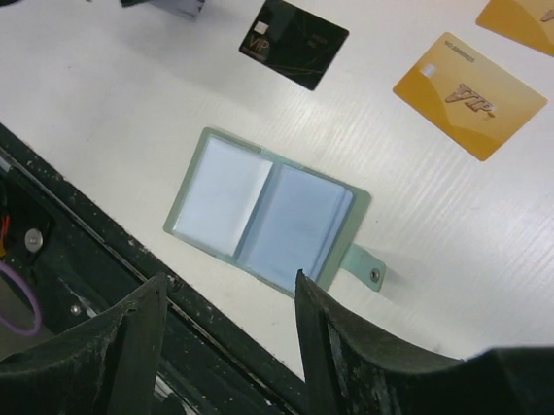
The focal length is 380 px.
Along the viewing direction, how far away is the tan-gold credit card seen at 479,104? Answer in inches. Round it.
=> I'd say 10 inches.
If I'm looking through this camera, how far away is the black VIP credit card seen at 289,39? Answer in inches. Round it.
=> Its depth is about 13 inches.
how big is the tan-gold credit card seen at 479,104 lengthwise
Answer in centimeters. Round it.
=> That's around 8 centimeters.
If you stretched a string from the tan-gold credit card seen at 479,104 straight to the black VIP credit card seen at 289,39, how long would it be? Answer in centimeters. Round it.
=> It comes to 16 centimeters.
